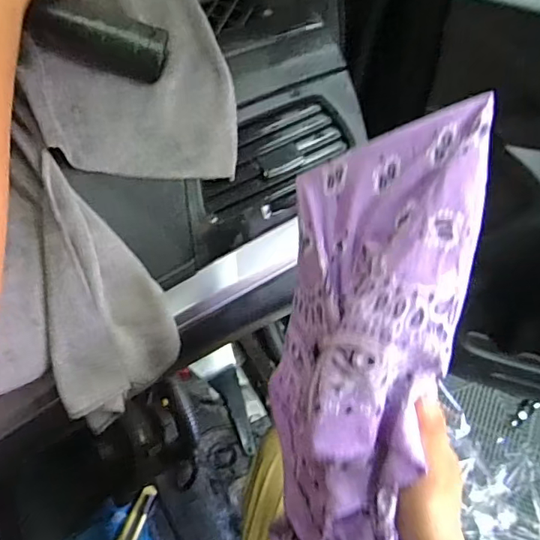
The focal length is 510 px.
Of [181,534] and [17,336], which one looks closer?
[17,336]

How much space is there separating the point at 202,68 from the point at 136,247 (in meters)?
0.134

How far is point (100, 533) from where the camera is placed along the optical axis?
0.816 metres

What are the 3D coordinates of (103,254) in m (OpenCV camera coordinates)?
(-0.110, -0.010, 0.336)

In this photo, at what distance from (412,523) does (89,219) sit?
0.921 feet

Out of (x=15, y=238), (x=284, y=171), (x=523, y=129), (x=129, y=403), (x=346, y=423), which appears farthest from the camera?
(x=129, y=403)

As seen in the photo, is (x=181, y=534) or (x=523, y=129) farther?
(x=181, y=534)

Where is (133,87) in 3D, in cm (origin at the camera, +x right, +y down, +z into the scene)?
(-9.4, -12.4, 36.0)

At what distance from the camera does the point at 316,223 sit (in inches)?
13.76

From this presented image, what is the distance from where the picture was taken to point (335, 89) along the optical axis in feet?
1.378

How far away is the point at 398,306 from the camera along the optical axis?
29.4 cm

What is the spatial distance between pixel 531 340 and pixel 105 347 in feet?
2.587

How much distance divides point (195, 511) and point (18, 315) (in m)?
0.685

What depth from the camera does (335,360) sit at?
0.299 m

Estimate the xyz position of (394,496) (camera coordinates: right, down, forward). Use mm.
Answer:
(75, 138, 304)

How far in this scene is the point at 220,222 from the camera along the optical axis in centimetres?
39.0

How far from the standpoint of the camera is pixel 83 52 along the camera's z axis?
350mm

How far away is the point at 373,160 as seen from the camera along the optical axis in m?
0.331

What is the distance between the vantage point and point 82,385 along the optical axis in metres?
0.357

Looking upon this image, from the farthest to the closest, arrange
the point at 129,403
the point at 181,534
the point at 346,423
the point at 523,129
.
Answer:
the point at 181,534 > the point at 129,403 > the point at 523,129 > the point at 346,423

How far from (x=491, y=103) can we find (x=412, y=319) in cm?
12.2

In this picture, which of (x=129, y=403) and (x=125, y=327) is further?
(x=129, y=403)

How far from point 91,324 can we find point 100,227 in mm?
65
